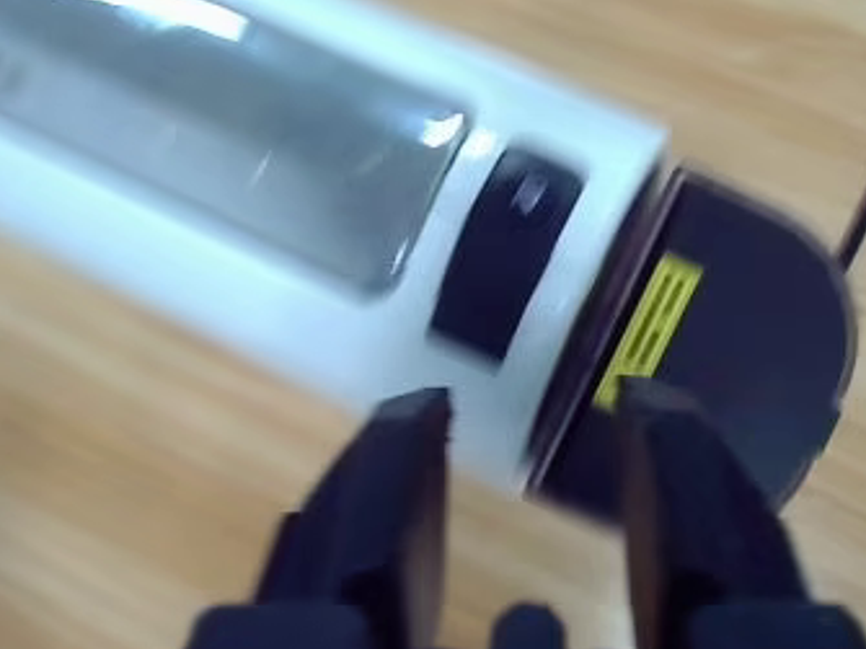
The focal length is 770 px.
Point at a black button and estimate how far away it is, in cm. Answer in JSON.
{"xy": [510, 252], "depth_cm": 17.0}
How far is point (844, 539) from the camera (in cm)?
37.4
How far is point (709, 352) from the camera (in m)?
0.218
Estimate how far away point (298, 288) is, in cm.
18.1
